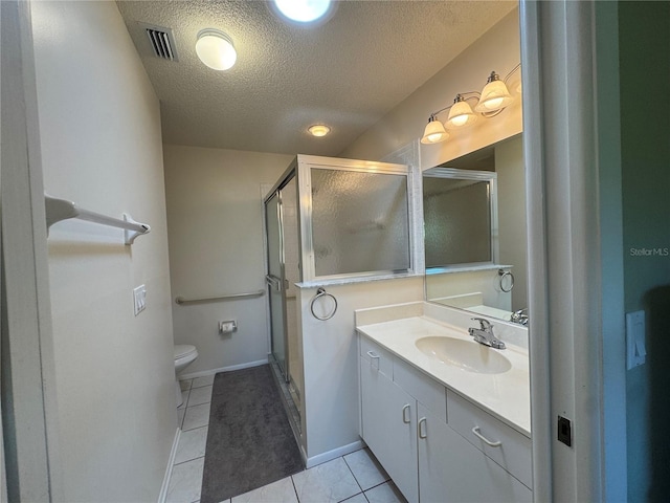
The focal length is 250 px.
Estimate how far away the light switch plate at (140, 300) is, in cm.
123.8
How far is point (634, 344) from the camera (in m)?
0.522
